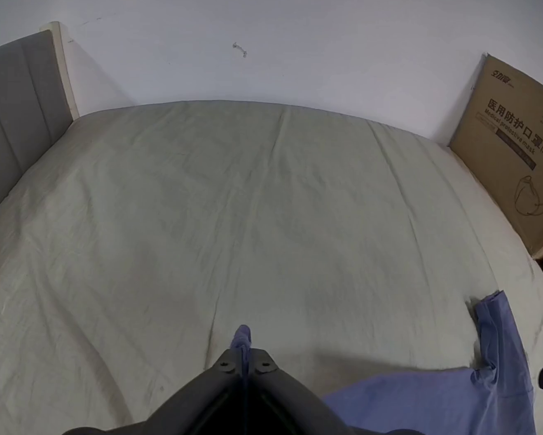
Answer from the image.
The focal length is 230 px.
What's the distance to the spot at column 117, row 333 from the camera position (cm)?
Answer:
18
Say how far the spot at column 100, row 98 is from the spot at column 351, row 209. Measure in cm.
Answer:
85
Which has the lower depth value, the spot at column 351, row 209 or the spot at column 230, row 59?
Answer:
spot at column 351, row 209
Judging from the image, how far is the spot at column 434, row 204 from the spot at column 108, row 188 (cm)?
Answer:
64
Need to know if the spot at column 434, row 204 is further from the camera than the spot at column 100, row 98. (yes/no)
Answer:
no
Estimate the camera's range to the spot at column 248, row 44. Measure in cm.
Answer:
58
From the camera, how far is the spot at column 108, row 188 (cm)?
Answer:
33
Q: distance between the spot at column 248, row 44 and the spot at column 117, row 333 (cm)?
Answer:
76
